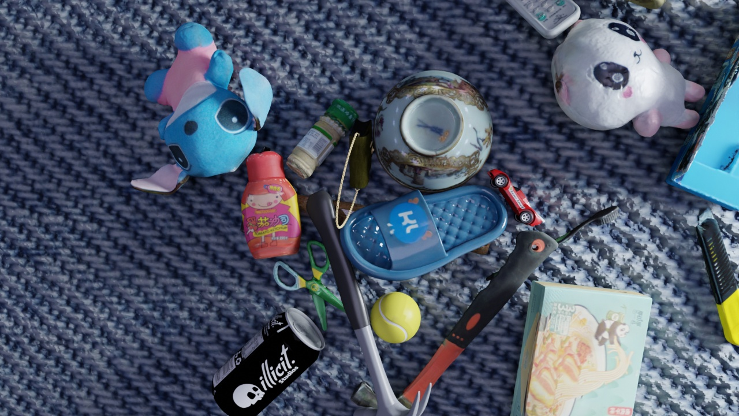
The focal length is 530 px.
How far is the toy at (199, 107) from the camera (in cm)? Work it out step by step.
Edges: (225, 52), (139, 190)
Actual size across the line of sight: about 20.9 cm
Size in the image = sqrt((225 - 139)^2 + (190 - 52)^2) = 163 px
Depth = focal length * actual size / size in the image = 530 * 20.9 / 163 = 68.0 cm
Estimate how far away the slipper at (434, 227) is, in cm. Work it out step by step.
Edges: (346, 256), (504, 205)
Actual size across the line of sight: about 20.1 cm
Size in the image = sqrt((504 - 346)^2 + (256 - 205)^2) = 166 px
Depth = focal length * actual size / size in the image = 530 * 20.1 / 166 = 64.2 cm
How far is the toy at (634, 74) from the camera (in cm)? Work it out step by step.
Edges: (554, 89), (704, 89)
Actual size across the line of sight: about 17.5 cm
Size in the image = 704 - 554 = 150 px
Depth = focal length * actual size / size in the image = 530 * 17.5 / 150 = 61.8 cm
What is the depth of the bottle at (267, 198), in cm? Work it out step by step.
Edges: (262, 152), (275, 257)
Actual size across the line of sight: about 13.5 cm
Size in the image = sqrt((275 - 262)^2 + (257 - 152)^2) = 106 px
Depth = focal length * actual size / size in the image = 530 * 13.5 / 106 = 67.5 cm
